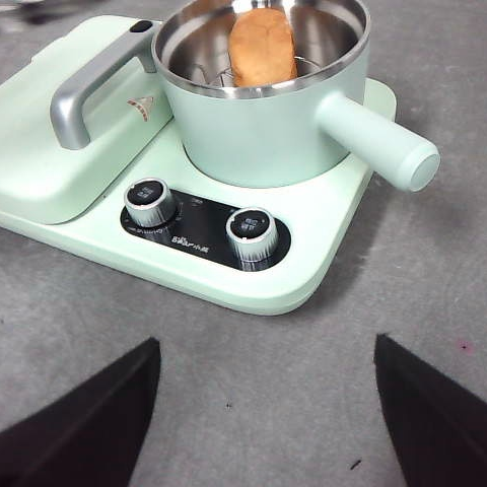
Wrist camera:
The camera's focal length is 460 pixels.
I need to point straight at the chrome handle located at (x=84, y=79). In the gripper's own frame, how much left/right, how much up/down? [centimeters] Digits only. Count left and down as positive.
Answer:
[13.5, -6.1]
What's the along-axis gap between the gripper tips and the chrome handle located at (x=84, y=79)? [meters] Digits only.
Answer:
0.261
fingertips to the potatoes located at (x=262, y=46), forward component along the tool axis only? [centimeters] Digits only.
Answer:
25.3
